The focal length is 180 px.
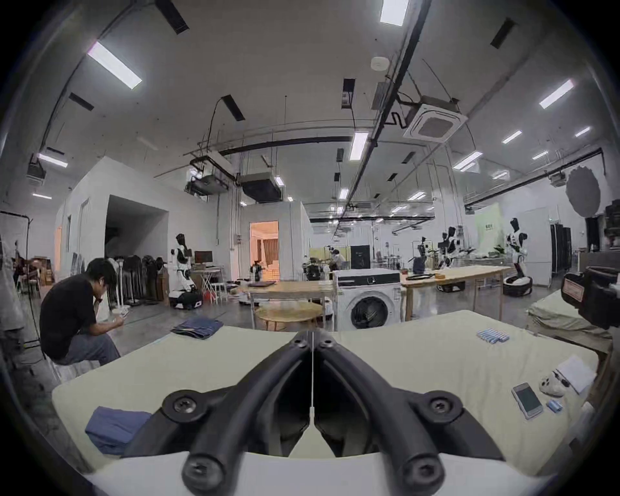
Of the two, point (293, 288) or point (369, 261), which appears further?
point (369, 261)

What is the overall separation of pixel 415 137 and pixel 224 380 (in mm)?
4348

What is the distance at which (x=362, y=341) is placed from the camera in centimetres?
87.6

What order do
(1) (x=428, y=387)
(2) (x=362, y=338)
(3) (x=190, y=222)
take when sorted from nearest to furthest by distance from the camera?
(1) (x=428, y=387) → (2) (x=362, y=338) → (3) (x=190, y=222)

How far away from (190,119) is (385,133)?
6650mm

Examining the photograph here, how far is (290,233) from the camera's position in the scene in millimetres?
6634

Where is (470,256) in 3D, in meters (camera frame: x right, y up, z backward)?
(3.930, -0.189, -3.412)

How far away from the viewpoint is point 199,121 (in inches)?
165.71

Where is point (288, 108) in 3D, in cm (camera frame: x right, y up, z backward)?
(-64.1, 411.7, -439.1)

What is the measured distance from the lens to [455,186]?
5.379 meters

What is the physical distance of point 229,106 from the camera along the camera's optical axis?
391.1cm

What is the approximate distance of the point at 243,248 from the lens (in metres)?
6.592

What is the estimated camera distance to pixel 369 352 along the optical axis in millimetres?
746

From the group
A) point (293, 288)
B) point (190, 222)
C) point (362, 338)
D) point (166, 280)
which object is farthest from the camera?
point (190, 222)

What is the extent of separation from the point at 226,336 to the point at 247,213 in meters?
6.354

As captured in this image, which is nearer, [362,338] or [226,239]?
[362,338]

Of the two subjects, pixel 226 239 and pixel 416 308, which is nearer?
pixel 416 308

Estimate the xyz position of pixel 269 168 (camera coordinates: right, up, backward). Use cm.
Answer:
(-189.5, 371.0, -790.4)

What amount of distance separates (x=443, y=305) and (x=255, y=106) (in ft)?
22.081

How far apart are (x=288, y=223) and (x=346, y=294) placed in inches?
212.35

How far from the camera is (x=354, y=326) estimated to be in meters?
1.550

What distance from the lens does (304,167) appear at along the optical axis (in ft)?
26.540

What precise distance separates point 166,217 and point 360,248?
7690 mm
